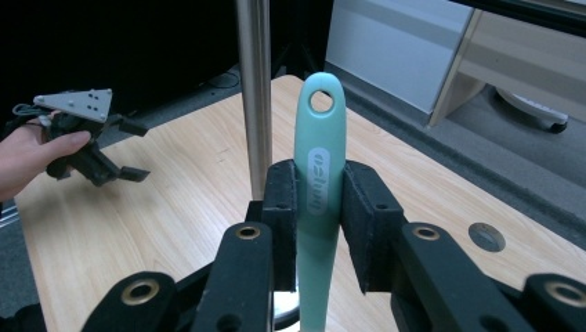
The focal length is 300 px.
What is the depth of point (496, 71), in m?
1.216
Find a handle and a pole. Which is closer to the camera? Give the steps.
Handle: at (318, 187), depth: about 10.1 cm
Pole: at (254, 97), depth: about 18.5 cm
Compare the depths: 10.1 < 18.5
Closer to the camera: handle
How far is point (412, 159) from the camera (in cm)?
54.2
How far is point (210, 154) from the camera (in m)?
0.543
